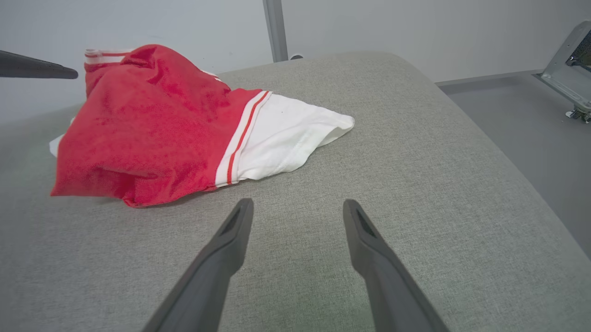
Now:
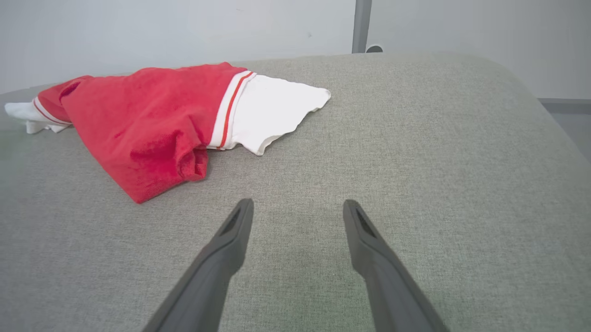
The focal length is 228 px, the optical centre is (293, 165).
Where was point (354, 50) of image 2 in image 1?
[277, 60]
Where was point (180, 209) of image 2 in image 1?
[90, 238]
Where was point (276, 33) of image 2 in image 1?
[199, 55]
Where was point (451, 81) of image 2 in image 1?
[350, 76]
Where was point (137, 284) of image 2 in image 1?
[49, 321]
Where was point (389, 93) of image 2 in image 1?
[295, 94]
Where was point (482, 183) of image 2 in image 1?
[375, 158]
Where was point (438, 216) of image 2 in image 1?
[337, 193]
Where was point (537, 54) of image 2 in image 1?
[439, 42]
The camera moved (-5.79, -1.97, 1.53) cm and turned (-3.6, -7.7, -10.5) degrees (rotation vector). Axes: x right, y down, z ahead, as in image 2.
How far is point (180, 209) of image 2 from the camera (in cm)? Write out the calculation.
Same point in image 1: (90, 238)
Lens distortion: too large to triangulate
Estimated depth ≈ 21.0 cm
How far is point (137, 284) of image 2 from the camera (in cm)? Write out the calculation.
Same point in image 1: (49, 321)
Lens distortion: too large to triangulate
Estimated depth ≈ 18.0 cm
